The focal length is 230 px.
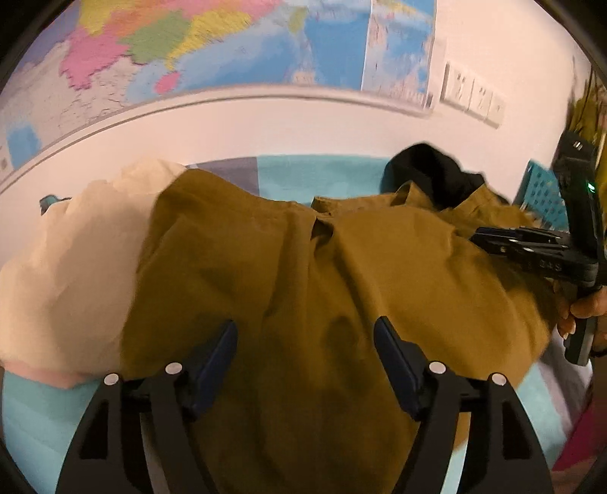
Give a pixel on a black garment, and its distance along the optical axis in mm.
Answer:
[429, 171], 326 mm

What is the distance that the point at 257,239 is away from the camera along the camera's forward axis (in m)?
0.158

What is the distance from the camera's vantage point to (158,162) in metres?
0.227

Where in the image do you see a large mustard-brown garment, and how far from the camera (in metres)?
(304, 289), 0.137 metres

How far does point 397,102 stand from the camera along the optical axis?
0.298m

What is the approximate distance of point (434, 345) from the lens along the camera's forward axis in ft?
0.415

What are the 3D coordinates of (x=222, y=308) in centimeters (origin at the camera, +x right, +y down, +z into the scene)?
(-4.6, 2.6, 12.4)

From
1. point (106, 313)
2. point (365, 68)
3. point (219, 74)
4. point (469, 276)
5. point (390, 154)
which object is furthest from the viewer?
point (390, 154)

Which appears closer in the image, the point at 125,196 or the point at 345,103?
the point at 125,196

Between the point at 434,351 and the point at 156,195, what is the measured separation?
10.62 inches

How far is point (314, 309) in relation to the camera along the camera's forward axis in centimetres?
13.5

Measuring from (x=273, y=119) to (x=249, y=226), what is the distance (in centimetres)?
21.0

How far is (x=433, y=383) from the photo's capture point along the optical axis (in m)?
0.066

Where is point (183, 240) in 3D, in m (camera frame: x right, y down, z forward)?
(-0.081, -0.014, 0.142)

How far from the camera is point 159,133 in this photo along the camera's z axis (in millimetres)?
242

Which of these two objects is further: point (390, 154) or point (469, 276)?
point (390, 154)

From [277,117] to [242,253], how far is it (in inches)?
9.41

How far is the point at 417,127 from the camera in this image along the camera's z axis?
34.0cm

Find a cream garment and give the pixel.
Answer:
(76, 258)

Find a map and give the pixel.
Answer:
(190, 46)

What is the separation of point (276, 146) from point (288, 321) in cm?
28.1

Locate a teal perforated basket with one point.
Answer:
[539, 194]
